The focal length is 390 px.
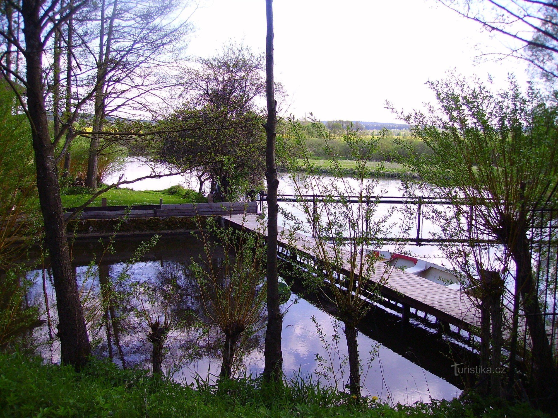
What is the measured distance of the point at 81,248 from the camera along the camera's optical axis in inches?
435

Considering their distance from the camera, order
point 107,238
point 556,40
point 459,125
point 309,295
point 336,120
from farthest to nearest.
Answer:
1. point 107,238
2. point 309,295
3. point 336,120
4. point 459,125
5. point 556,40

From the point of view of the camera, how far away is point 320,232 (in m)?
4.06

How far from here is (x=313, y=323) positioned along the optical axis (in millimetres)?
6637

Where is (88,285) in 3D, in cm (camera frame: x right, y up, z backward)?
(-391, -157, -794)

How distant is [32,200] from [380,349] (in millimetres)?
5405

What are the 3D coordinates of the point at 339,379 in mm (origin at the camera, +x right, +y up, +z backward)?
(720, -2036, -4609)

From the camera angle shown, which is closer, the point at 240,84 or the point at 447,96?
the point at 447,96

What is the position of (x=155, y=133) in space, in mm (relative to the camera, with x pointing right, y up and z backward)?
(-1447, 882, -4535)

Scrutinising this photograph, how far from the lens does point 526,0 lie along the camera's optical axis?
3037 millimetres

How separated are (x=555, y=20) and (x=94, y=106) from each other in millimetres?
5363

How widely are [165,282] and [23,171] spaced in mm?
4406

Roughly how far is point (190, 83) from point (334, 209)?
7.06m

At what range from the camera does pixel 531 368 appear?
297cm

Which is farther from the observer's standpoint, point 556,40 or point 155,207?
point 155,207

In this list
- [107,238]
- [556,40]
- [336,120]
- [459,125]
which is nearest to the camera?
[556,40]

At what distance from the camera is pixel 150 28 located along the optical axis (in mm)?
4180

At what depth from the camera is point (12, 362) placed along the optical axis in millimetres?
2916

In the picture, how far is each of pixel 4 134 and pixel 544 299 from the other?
5676mm

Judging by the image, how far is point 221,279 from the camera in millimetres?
8688

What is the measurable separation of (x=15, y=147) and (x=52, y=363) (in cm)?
259

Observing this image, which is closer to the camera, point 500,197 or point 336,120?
point 500,197

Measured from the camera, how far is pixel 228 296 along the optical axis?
4160 millimetres
